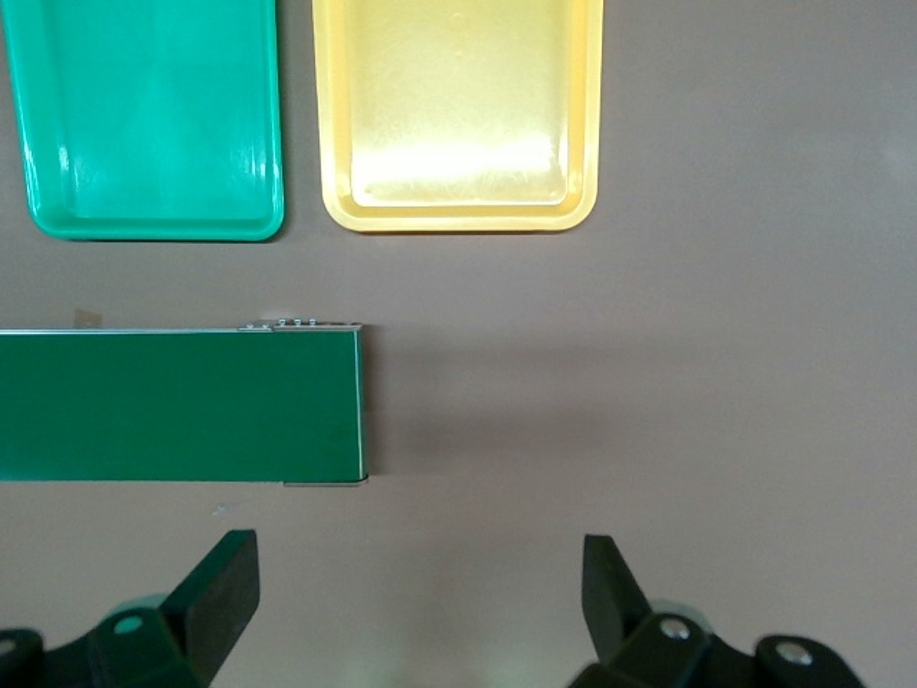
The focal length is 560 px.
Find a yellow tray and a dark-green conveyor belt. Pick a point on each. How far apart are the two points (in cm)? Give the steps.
Yellow tray: pixel (459, 102), depth ≈ 54.3 cm
Dark-green conveyor belt: pixel (172, 409), depth ≈ 53.1 cm
Difference across the image ≈ 40.8 cm
Depth difference = 54.3 - 53.1 = 1.2 cm
Straight-line distance = √(difference across the image² + depth difference²) = √(40.8² + 1.2²) = 40.8 cm
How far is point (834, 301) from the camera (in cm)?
57.4
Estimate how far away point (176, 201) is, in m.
0.562
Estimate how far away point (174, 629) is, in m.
0.112
